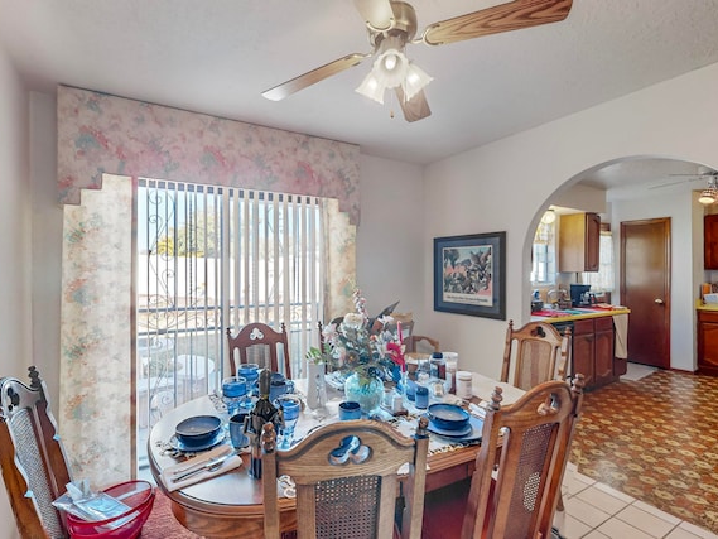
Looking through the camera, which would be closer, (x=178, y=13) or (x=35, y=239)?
(x=178, y=13)

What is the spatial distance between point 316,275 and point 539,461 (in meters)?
2.42

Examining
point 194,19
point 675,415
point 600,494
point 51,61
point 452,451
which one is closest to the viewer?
point 452,451

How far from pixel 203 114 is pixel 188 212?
75 cm

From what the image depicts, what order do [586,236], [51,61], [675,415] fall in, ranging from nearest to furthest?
1. [51,61]
2. [675,415]
3. [586,236]

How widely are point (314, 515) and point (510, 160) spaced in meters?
3.10

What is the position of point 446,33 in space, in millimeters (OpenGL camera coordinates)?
(309, 842, -1295)

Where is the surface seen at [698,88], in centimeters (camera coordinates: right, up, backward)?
(194, 103, -212)

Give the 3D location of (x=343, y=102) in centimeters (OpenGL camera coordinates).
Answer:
(-11, 116, -251)

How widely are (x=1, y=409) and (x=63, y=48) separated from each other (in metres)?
1.88

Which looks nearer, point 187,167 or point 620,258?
point 187,167

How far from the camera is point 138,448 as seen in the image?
8.55ft

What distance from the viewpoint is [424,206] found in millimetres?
4072

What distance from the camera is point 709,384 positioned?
4.57m

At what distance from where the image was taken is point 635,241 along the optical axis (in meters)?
5.61

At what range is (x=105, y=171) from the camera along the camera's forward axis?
236 centimetres

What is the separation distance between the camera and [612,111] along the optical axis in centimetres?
250

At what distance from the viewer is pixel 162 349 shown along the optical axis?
2.67 metres

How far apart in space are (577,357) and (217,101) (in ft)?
13.9

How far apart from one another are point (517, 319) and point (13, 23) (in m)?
3.65

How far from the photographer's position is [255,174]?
9.53ft

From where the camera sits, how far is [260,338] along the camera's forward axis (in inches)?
96.1

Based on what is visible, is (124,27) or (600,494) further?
(600,494)
